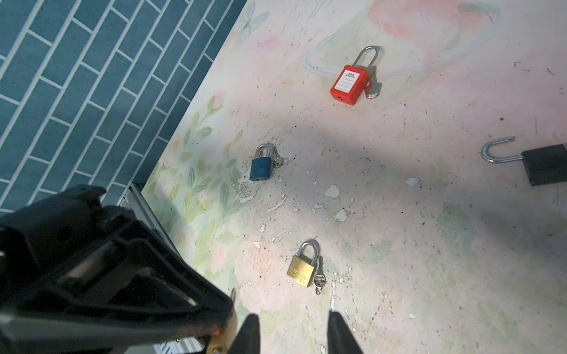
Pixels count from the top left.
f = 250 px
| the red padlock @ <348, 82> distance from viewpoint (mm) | 362 |
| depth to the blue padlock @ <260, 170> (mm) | 415 |
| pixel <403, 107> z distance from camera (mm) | 325 |
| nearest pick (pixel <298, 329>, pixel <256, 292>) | pixel <298, 329> |
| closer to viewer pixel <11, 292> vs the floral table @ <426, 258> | pixel <11, 292> |
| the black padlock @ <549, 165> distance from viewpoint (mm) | 217 |
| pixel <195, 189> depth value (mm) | 525 |
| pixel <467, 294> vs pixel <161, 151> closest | pixel <467, 294> |
